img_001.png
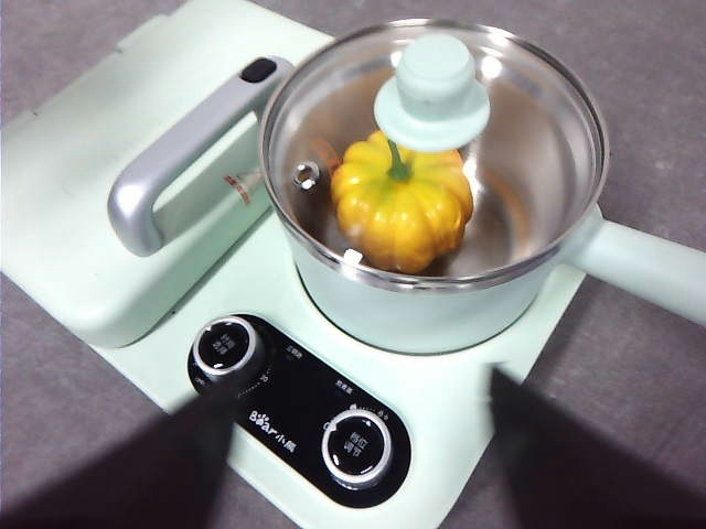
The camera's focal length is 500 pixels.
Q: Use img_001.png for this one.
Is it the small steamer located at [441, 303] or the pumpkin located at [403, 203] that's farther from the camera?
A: The pumpkin
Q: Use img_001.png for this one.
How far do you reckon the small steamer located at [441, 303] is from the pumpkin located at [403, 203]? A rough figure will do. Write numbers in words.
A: Seven centimetres
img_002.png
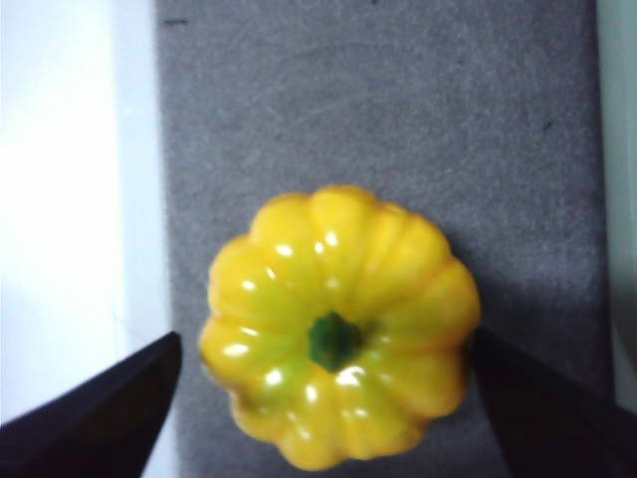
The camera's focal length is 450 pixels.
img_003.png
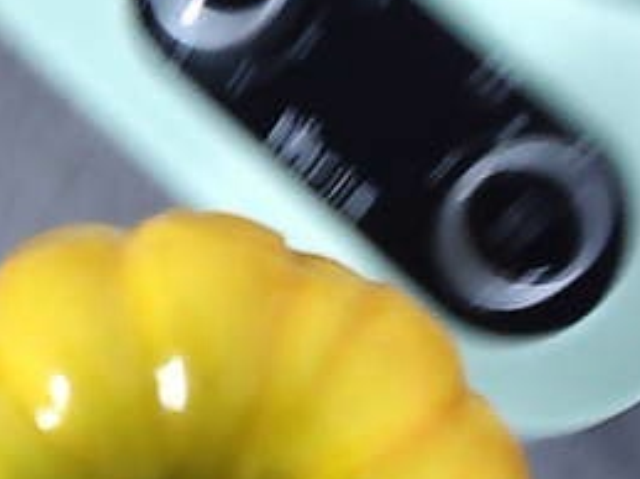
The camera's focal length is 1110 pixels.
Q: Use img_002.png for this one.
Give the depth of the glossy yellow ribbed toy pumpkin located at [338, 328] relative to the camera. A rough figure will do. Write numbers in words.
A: Eleven centimetres
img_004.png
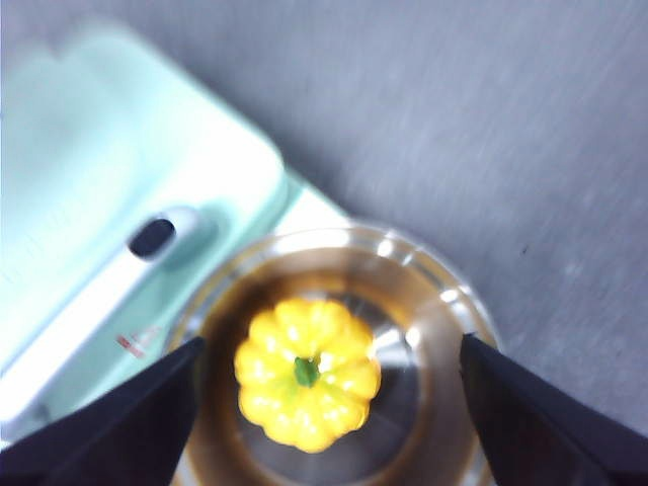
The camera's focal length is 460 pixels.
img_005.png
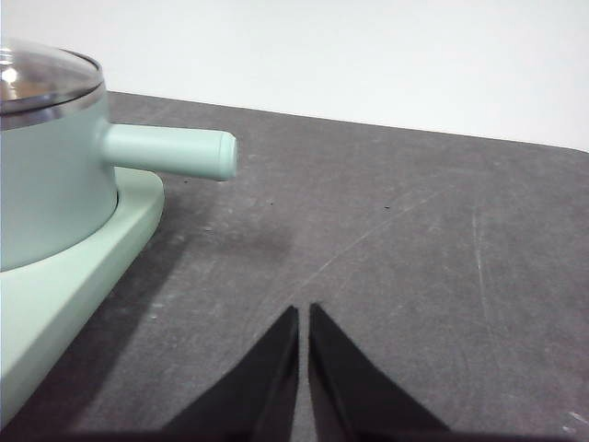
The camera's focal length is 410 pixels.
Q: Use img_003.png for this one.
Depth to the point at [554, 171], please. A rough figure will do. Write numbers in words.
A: Twenty-five centimetres
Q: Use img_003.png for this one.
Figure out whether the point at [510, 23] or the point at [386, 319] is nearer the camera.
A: The point at [386, 319]
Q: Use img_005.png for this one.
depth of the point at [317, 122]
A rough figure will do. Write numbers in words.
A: Seventy centimetres
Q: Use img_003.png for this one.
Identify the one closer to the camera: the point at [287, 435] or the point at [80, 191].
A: The point at [287, 435]
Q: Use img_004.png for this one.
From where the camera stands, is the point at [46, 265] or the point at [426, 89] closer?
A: The point at [46, 265]
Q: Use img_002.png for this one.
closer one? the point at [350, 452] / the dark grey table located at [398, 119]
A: The point at [350, 452]
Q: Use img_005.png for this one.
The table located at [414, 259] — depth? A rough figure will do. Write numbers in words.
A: Thirty-eight centimetres
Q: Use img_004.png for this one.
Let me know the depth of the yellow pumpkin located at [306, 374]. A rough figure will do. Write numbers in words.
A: Twenty-three centimetres
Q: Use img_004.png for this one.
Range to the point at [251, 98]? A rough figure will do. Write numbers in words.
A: Thirty-eight centimetres
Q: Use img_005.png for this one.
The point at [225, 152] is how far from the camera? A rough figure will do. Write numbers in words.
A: Twenty-five centimetres
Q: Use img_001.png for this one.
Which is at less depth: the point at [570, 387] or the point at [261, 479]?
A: The point at [261, 479]
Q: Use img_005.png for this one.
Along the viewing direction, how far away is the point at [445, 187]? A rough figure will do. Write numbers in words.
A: Fifty-two centimetres
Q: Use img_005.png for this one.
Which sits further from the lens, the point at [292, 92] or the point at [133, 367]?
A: The point at [292, 92]
